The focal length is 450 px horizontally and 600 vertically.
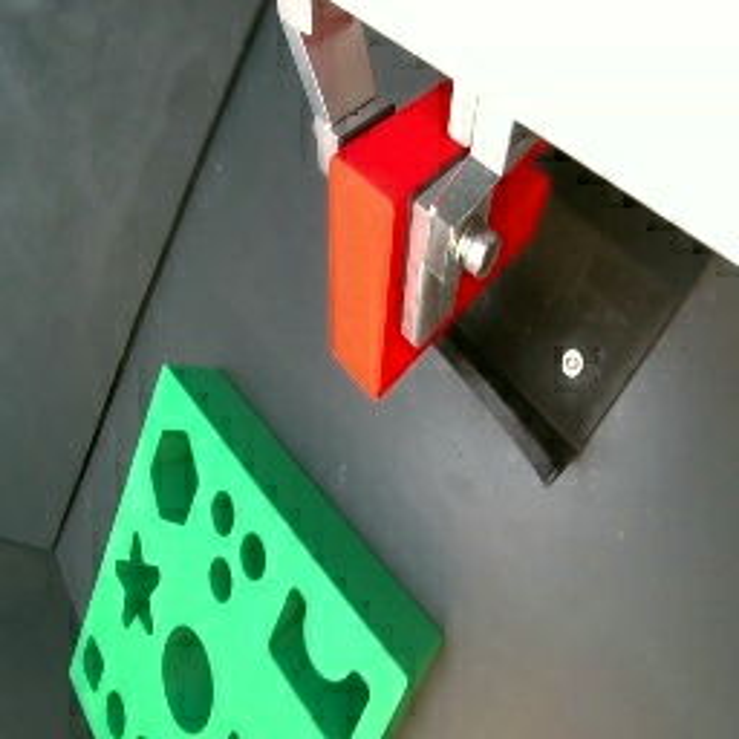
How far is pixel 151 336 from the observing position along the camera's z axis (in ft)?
1.36

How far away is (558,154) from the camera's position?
231 mm

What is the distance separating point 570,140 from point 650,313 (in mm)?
168

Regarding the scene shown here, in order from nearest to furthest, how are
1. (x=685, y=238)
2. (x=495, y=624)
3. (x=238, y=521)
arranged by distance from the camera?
(x=685, y=238) → (x=495, y=624) → (x=238, y=521)

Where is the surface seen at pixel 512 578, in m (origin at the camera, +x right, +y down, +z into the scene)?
(0.082, 0.083, 0.242)

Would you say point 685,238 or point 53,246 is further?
point 53,246

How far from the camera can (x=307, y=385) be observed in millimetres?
319

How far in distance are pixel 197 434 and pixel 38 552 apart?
0.32 meters

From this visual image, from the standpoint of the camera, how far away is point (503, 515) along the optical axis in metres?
0.25

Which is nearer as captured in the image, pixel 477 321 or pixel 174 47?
pixel 477 321

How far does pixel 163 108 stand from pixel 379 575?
316 millimetres

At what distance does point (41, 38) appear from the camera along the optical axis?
0.33m

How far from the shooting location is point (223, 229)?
369mm

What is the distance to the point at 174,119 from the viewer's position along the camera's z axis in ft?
1.19

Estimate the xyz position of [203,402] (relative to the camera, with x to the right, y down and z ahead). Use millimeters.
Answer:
(-110, 16, 314)

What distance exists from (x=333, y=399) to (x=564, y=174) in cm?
17.1

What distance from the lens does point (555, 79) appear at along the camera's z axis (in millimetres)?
71

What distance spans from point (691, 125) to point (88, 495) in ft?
1.74

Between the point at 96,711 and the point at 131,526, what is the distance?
12.1 cm

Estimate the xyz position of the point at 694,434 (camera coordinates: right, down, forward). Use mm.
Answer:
(152, 21, 204)

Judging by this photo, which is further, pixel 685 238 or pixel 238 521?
pixel 238 521

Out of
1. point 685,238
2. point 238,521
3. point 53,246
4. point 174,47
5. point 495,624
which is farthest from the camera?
point 53,246

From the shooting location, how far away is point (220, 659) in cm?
28.5
